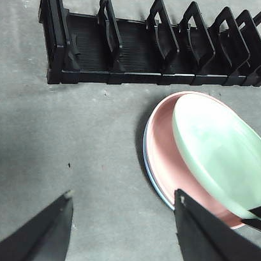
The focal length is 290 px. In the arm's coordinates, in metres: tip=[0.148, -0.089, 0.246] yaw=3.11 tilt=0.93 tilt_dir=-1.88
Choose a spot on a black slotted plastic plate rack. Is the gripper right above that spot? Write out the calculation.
Black slotted plastic plate rack: pixel (161, 42)
Spot straight below the gripper: (51, 258)
Offset right in the picture ≈ 0.127 m
Offset up in the picture ≈ 0.314 m
Picture right, in the arm's axes = (cos(yaw), sin(yaw)) = (cos(3.11), sin(3.11)) = (-1.000, 0.032)
Picture up, in the arm's axes = (-sin(yaw), cos(yaw)) = (-0.032, -1.000)
Move = offset right × picture right + offset up × picture up = 0.127 × (-1.000, 0.032) + 0.314 × (-0.032, -1.000) = (-0.137, -0.310) m
Goal = tip + move = (0.148, -0.089) + (-0.137, -0.310) = (0.011, -0.399) m
Length of the move = √((-0.137)² + (-0.310)²) = 0.339 m
Lined up (within 0.02 m)? 0.339 ≥ 0.02, so no
